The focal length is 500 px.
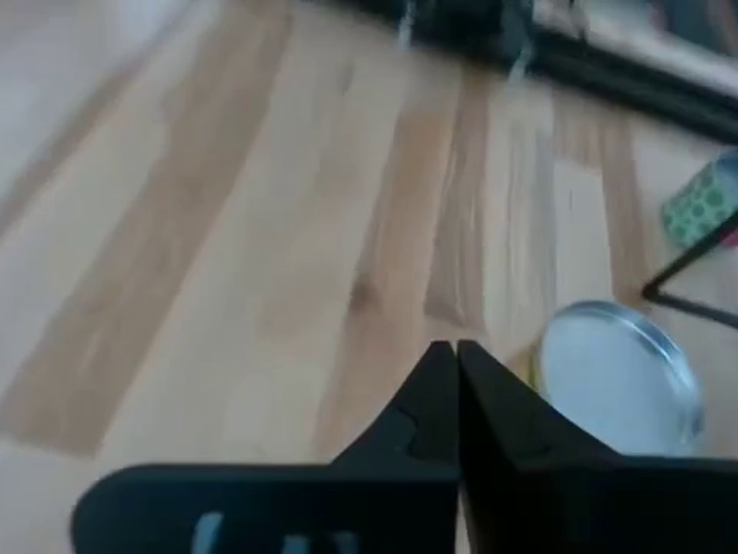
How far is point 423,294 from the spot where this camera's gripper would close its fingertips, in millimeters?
185

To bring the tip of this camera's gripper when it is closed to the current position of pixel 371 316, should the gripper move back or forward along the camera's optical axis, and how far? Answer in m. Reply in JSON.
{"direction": "forward", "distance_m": 0.168}

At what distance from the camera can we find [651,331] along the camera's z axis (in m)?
0.297

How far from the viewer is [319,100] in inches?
14.28

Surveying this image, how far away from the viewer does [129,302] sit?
0.252 meters

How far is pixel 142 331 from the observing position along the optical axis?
24.6 centimetres

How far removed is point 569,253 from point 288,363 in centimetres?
20.5

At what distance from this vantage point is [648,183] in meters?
0.395

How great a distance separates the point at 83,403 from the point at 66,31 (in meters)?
0.263

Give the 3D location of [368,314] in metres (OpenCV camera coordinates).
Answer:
(0.000, 0.021, 0.276)

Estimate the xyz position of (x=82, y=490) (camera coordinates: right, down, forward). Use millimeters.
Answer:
(-115, 86, 206)

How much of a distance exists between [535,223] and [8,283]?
1.004 feet

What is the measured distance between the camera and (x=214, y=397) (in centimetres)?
23.6

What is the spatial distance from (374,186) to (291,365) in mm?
135

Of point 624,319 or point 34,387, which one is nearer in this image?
point 34,387

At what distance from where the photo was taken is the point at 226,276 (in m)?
0.271

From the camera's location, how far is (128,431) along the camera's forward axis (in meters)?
0.221

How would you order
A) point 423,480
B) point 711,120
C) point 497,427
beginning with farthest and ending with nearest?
1. point 711,120
2. point 497,427
3. point 423,480

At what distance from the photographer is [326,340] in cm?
26.3

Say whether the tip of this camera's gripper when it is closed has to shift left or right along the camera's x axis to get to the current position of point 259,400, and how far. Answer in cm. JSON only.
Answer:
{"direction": "left", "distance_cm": 6.9}

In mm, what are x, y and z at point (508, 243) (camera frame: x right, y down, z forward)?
(93, -22, 327)

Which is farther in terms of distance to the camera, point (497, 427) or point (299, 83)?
point (299, 83)

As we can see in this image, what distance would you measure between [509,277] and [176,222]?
7.89 inches

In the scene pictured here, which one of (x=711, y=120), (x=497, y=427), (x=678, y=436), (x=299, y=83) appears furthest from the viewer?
(x=711, y=120)

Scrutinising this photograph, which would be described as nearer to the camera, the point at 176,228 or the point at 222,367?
the point at 222,367

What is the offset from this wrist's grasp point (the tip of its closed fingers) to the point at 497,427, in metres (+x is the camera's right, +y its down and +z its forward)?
(0.000, 0.001, -0.041)

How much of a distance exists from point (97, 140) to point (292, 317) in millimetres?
160
